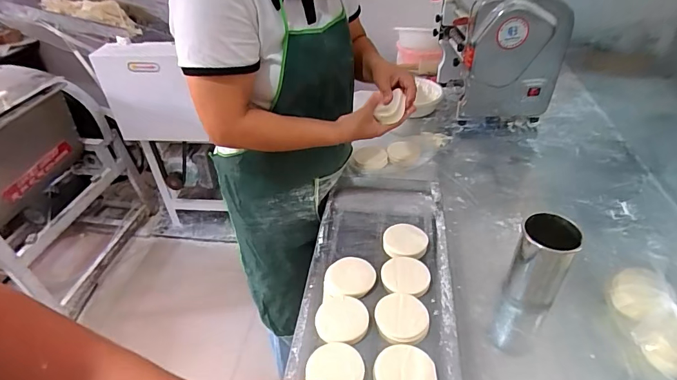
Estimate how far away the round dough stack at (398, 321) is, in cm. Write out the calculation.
Edge pixels: (374, 318), (429, 318)
Actual size ≈ 9.2 cm
Apparent size = 429 − 374 = 55 px
Focal length ≈ 410 px
Depth = focal length × actual size ÷ apparent size = 410 × 9.2 ÷ 55 = 68.6 cm
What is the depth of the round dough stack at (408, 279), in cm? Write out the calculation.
Edge pixels: (380, 276), (430, 276)
Actual size ≈ 9.3 cm
Apparent size = 430 − 380 = 50 px
Depth = focal length × actual size ÷ apparent size = 410 × 9.3 ÷ 50 = 76.3 cm
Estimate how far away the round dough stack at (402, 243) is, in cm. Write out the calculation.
Edge pixels: (382, 241), (429, 241)
Actual size ≈ 9.3 cm
Apparent size = 429 − 382 = 47 px
Depth = focal length × actual size ÷ apparent size = 410 × 9.3 ÷ 47 = 81.1 cm
